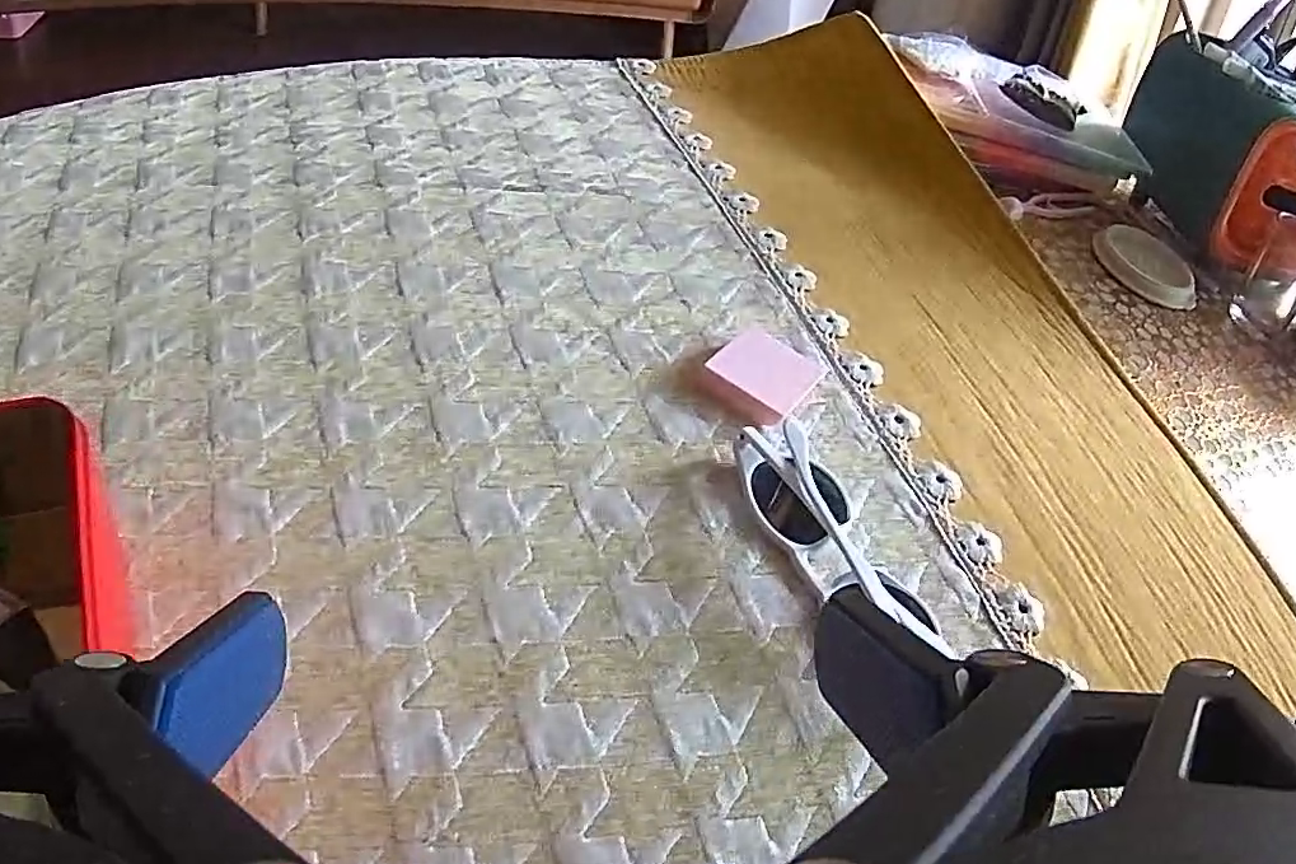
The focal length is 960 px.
- What's the actual width across the pink block at [756, 376] (cm)? Format: JSON
- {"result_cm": 4.1}
- Let me know the depth of the round lid at [1137, 261]. Use cm. Format: JSON
- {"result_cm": 55.3}
- Find the depth of the pink block at [756, 376]. Use cm. Format: JSON
- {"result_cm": 39.8}
